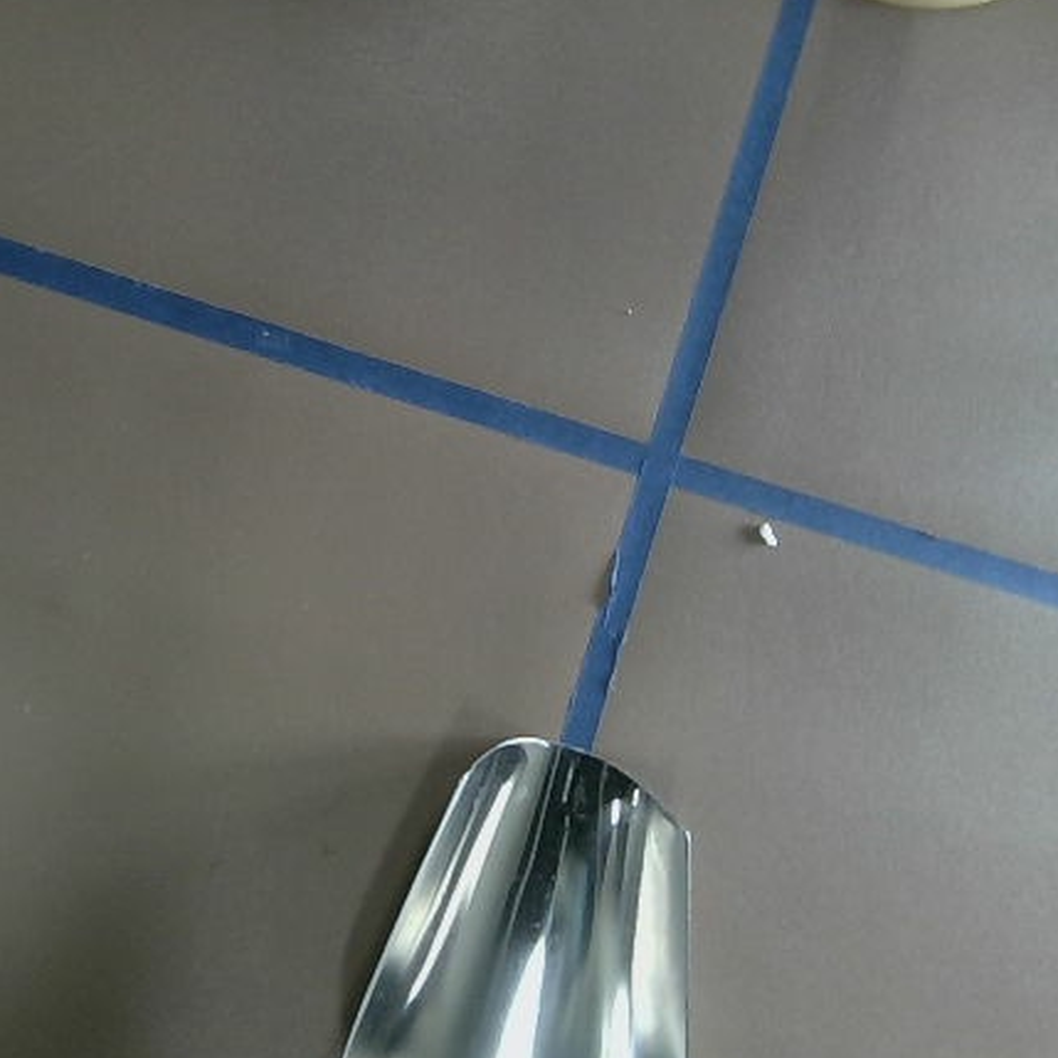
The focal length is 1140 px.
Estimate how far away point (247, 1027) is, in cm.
33.2
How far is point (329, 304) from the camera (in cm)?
33.3
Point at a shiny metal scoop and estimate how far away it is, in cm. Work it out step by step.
Location: (516, 1037)
Opposite edges: (383, 952), (687, 957)
Apparent span = sqrt((687 - 383)**2 + (957 - 952)**2) = 304 px
True span ~ 9.1 cm
Depth = focal length * true span / apparent span = 1140 * 9.1 / 304 = 34.1 cm
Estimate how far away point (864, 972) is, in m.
0.36
